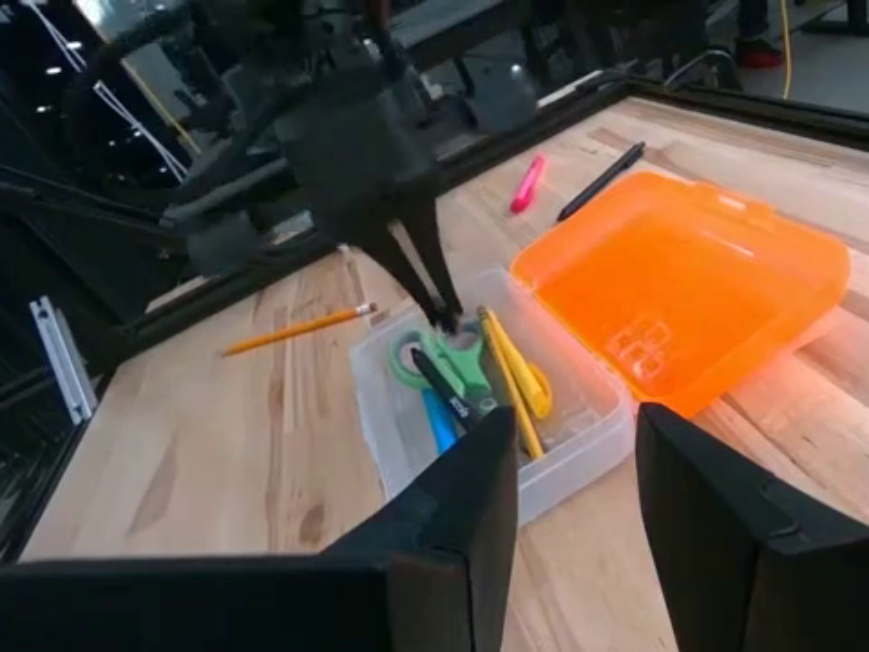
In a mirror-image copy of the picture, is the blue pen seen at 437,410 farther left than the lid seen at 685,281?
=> no
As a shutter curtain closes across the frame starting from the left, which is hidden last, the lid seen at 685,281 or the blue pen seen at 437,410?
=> the lid
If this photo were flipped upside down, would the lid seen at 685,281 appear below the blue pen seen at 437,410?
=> yes
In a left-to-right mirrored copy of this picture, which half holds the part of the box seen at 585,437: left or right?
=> left
